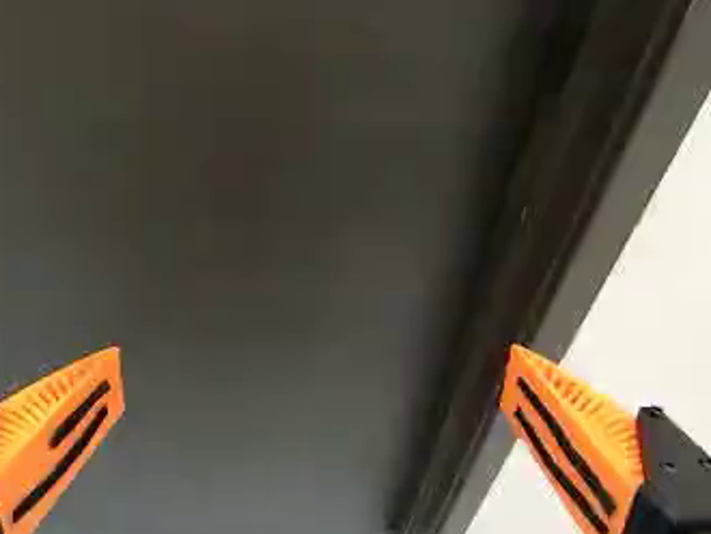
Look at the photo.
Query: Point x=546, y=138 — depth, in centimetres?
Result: That's 39.3 cm.
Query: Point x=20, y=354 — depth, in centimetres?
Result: That's 47.6 cm.
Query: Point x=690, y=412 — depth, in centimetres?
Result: That's 64.5 cm.
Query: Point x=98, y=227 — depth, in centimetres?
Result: That's 39.5 cm.
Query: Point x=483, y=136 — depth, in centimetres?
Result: That's 40.9 cm.
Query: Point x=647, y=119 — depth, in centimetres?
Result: That's 32.1 cm.
